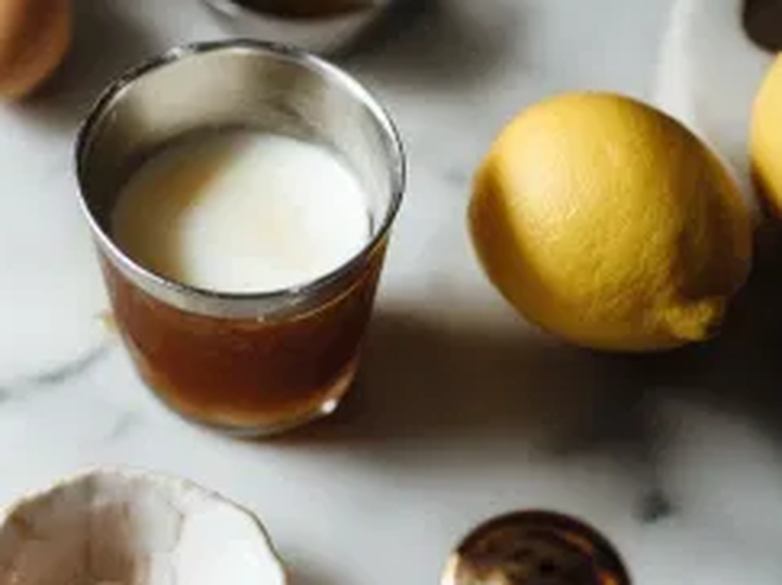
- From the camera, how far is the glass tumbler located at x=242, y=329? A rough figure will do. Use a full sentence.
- The glass tumbler located at x=242, y=329 lies at roughly 79 centimeters from the camera.
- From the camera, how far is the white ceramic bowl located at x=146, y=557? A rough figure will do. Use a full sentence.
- The white ceramic bowl located at x=146, y=557 lies at roughly 80 centimeters from the camera.
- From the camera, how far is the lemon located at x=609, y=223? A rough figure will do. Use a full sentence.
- The lemon located at x=609, y=223 lies at roughly 80 centimeters from the camera.
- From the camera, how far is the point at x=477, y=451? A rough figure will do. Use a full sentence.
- The point at x=477, y=451 lies at roughly 85 centimeters from the camera.
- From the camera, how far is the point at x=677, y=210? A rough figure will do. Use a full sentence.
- The point at x=677, y=210 lies at roughly 80 centimeters from the camera.
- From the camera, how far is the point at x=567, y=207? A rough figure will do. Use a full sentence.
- The point at x=567, y=207 lies at roughly 80 centimeters from the camera.
